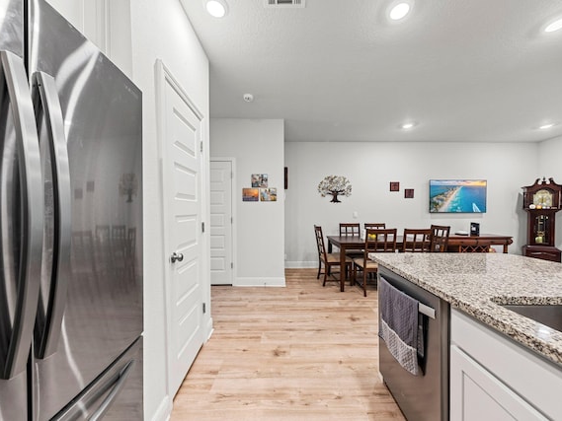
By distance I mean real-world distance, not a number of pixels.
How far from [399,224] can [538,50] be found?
3.66 metres

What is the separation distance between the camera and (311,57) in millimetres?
2418

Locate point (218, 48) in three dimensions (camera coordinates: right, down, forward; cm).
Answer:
(-54, -142, 231)

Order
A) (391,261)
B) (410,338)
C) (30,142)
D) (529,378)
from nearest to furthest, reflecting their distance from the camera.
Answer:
1. (30,142)
2. (529,378)
3. (410,338)
4. (391,261)

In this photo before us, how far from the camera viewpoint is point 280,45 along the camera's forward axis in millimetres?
2242

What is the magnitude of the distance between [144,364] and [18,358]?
98 cm

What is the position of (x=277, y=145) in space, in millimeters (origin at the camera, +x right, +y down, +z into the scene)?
(-54, -1021, 4102)

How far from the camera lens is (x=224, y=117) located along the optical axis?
4052 mm

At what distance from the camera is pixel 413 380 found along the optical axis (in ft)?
4.37

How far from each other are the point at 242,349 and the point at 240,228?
212 centimetres

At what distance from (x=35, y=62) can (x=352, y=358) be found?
8.01 feet

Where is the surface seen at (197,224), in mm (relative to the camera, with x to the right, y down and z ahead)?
(-679, 114, 2149)

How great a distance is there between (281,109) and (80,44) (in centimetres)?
322

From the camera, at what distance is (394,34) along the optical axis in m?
2.07

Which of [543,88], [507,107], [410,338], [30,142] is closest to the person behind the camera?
[30,142]

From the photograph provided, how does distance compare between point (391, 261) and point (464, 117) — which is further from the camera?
point (464, 117)

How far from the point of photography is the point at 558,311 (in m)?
0.96

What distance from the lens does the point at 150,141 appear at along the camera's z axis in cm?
143

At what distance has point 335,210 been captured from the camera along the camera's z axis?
5487mm

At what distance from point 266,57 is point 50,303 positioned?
248 cm

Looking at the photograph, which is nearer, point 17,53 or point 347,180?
point 17,53

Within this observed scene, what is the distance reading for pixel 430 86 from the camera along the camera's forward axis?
2978 mm
